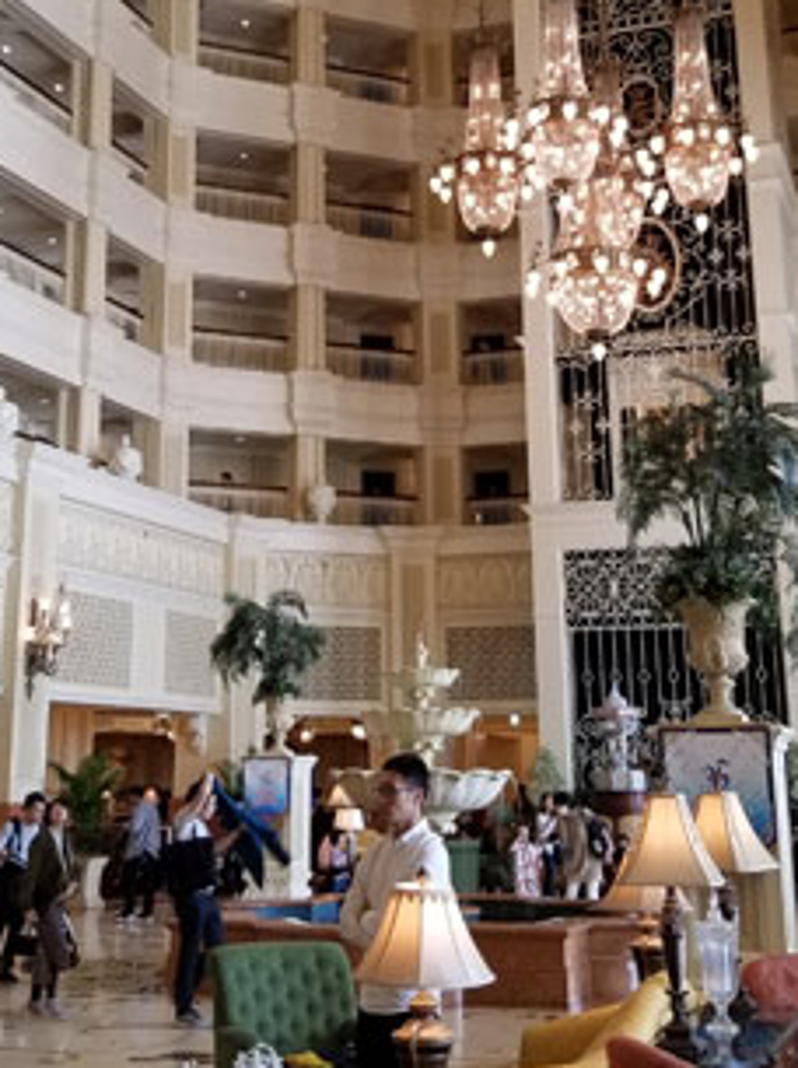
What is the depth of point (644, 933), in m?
5.18
